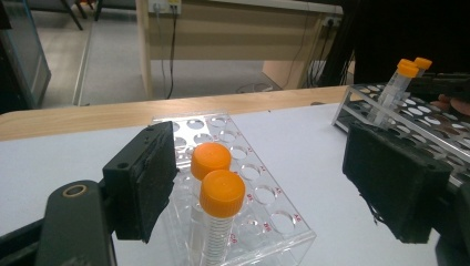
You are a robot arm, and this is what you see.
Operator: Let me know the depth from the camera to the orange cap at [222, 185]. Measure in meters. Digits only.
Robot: 0.110
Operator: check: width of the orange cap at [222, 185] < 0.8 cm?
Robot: nope
